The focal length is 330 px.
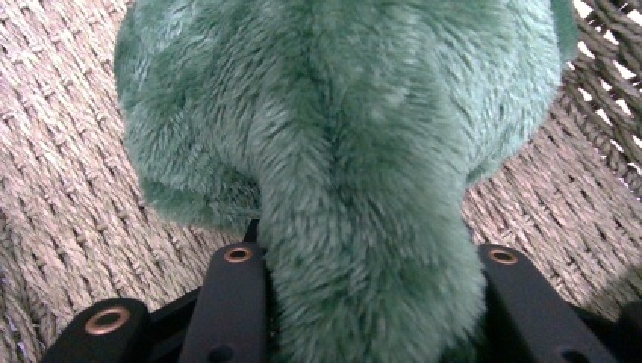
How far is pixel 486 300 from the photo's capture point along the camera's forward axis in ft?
0.219

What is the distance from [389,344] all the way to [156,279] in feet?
0.415

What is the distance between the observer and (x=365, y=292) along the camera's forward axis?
0.212 feet

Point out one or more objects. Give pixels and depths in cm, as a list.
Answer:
- basket floor [68, 152]: 16.0 cm
- wall [606, 114]: 14.3 cm
- plush toy [341, 152]: 7.3 cm

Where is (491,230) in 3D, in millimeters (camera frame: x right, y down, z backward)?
(78, 23, -151)

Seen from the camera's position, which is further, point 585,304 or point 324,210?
point 585,304

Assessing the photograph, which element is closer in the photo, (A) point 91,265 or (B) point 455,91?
(B) point 455,91

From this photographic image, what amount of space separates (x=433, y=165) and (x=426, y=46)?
29 mm

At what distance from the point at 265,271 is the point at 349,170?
2.9 centimetres

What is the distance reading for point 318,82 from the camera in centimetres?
7.6

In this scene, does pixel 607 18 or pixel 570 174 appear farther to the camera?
pixel 570 174

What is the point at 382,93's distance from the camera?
0.243ft

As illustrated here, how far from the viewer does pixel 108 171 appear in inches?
6.22

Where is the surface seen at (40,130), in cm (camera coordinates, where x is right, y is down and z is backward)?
(-13.9, -2.5, -16.2)

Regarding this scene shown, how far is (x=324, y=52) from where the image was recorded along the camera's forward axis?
3.00 inches

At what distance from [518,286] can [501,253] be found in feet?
0.040

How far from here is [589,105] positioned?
147mm

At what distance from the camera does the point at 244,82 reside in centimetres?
8.2
